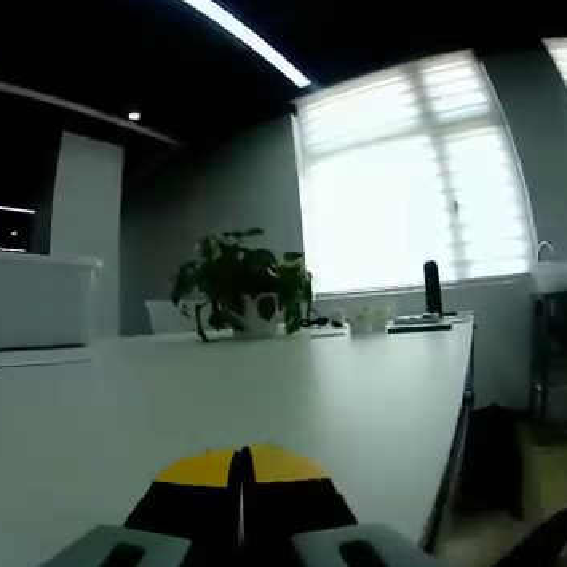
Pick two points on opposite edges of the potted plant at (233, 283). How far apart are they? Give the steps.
True size: about 39.9 cm
Edges: (174, 285), (310, 281)
Size in the image = sqrt((310 - 174)^2 + (285 - 281)^2) = 136 px
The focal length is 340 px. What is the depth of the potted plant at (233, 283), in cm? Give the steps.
Distance from the camera = focal length * true size / size in the image = 340 * 39.9 / 136 = 99.8 cm
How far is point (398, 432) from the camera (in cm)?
17.4
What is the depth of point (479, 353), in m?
1.665
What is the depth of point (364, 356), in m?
0.488
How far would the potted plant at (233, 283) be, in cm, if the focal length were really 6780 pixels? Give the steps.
Distance from the camera = focal length * true size / size in the image = 6780 * 39.9 / 136 = 1989.1 cm
